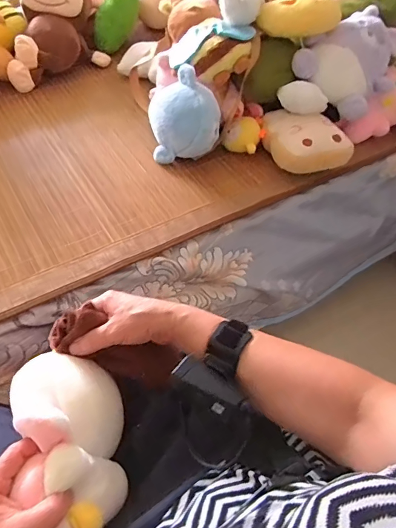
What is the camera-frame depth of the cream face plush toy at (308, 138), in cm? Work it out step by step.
Opposite edges: (262, 138), (354, 150)
Physical size parallel to the image plane ≈ 18.7 cm
Apparent size = √((354 − 262)² + (150 − 138)²) = 93 px
Focal length ≈ 410 px
Depth = focal length × physical size ÷ apparent size = 410 × 18.7 ÷ 93 = 82.4 cm
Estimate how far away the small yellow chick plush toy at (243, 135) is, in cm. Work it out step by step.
Opposite edges: (252, 117), (233, 152)
Physical size parallel to the image plane ≈ 8.5 cm
Apparent size = √((252 − 233)² + (152 − 117)²) = 40 px
Depth = focal length × physical size ÷ apparent size = 410 × 8.5 ÷ 40 = 87.1 cm
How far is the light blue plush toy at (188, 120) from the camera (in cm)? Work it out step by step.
Opposite edges: (184, 64), (184, 158)
Physical size parallel to the image plane ≈ 18.6 cm
Apparent size = 158 − 64 = 94 px
Depth = focal length × physical size ÷ apparent size = 410 × 18.6 ÷ 94 = 81.1 cm
